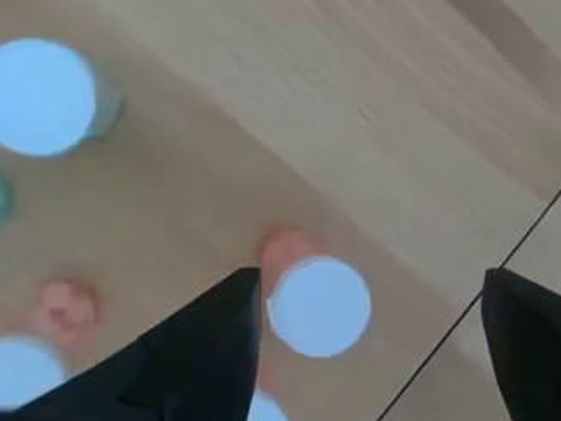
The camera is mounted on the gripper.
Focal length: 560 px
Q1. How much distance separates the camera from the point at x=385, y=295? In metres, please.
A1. 0.216 m

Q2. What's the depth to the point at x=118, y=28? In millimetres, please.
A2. 188 mm

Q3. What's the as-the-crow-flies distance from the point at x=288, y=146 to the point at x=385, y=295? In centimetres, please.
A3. 6.9 cm

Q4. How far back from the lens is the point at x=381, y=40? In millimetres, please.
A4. 202 mm

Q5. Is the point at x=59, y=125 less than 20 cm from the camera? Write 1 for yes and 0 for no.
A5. 1

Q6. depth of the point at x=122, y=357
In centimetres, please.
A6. 6.9 cm

